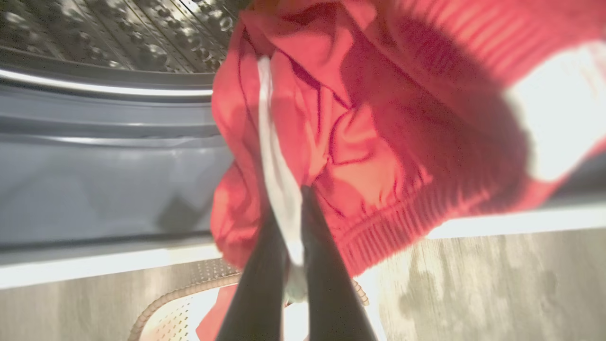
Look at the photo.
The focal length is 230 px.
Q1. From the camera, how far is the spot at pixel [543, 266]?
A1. Maybe 0.593 meters.

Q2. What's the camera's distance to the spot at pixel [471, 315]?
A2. The depth is 0.519 meters.

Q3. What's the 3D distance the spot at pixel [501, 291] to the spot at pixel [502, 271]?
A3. Around 0.049 meters.

